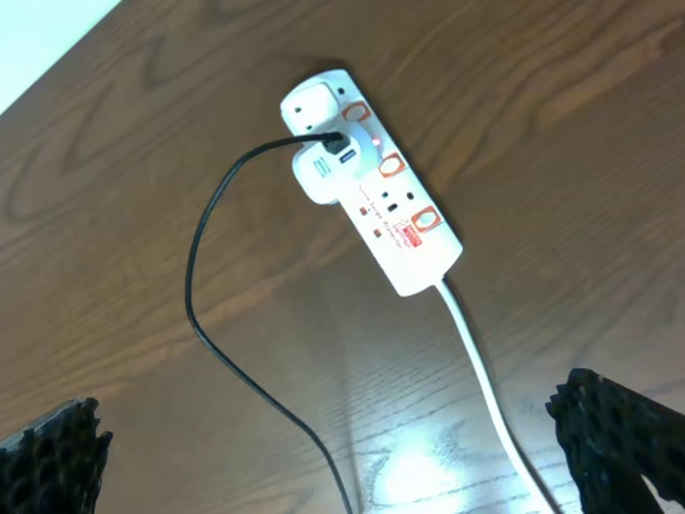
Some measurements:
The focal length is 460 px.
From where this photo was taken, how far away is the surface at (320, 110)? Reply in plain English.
Measured from the camera, the surface at (320, 110) is 39.7 centimeters away.
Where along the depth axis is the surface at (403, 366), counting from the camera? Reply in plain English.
The picture puts the surface at (403, 366) at a depth of 42.0 centimeters.
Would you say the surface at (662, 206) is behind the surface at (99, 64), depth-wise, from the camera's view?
no
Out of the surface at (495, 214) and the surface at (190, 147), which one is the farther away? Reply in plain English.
Looking at the surface at (495, 214) and the surface at (190, 147), the one further back is the surface at (190, 147).
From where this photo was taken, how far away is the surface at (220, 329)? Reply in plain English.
From where the picture was taken, the surface at (220, 329) is about 46.0 centimeters away.
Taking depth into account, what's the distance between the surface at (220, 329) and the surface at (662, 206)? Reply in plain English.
The distance of the surface at (220, 329) from the surface at (662, 206) is about 39.5 centimeters.
